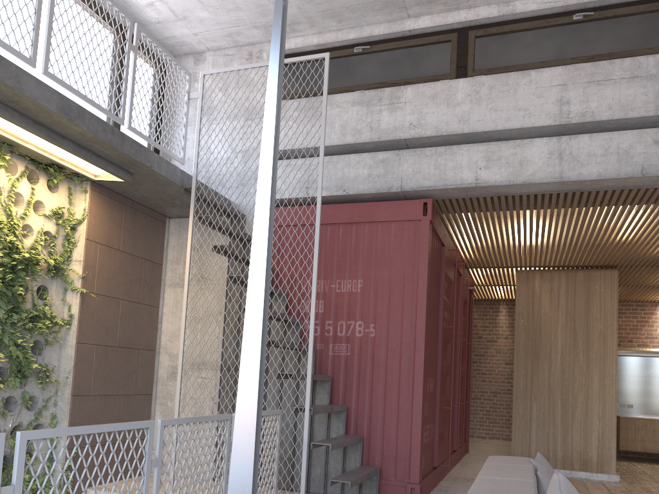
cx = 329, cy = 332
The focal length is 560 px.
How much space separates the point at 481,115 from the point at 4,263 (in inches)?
180

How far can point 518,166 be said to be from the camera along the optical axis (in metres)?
5.43

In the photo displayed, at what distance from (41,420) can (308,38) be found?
4.91 metres

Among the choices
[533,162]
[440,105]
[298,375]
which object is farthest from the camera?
[440,105]

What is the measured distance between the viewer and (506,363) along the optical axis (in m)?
12.8

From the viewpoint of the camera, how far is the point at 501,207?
632 centimetres

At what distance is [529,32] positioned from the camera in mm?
5624

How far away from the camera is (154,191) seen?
572cm

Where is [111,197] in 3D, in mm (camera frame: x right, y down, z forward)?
(-2223, -1370, 5760)

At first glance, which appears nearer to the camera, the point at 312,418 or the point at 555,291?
the point at 312,418

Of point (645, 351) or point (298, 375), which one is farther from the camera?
point (645, 351)

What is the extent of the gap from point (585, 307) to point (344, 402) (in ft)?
15.9

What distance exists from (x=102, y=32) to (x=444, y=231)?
14.1ft

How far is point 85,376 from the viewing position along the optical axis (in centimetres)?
547

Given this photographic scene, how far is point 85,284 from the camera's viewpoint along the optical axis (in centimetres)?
544

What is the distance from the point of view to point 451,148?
5.67m

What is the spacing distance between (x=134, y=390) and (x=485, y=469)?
13.4 feet

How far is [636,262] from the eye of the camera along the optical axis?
331 inches

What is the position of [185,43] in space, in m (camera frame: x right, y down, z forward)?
(-1.70, -3.39, 6.63)

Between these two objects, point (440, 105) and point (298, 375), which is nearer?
point (298, 375)

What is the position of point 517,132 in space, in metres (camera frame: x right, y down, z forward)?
(1.86, -1.97, 5.57)

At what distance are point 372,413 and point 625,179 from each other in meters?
3.24

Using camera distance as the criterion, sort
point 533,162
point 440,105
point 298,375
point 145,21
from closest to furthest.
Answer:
point 298,375 → point 533,162 → point 440,105 → point 145,21
